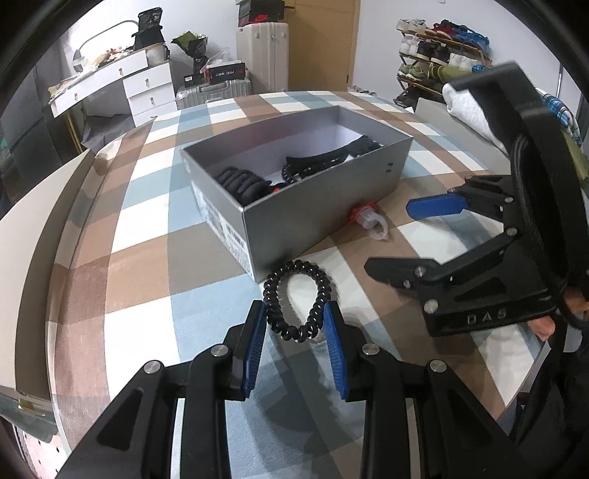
Quick one: depth of the surface at 344,418? (in mm) Roughly is fine. Leave out the unit. 98
The surface at 253,185 or the surface at 167,217, farther from camera? surface at 167,217
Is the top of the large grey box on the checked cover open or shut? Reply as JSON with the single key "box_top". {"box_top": "open"}
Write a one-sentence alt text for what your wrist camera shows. A robot gripper reaches toward items on a checked cover in a room, with a second gripper at the right.
depth from camera for the open grey box at 324,206
(in mm) Roughly is fine. Leave out the unit. 146
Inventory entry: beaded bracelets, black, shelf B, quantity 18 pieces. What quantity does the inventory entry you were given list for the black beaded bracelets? The entry lists 18 pieces.
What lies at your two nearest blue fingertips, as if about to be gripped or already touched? A loop of black beads
What's the z-distance of the surface at 349,165 from the camera? (in mm) Roughly is fine. Leave out the unit. 135
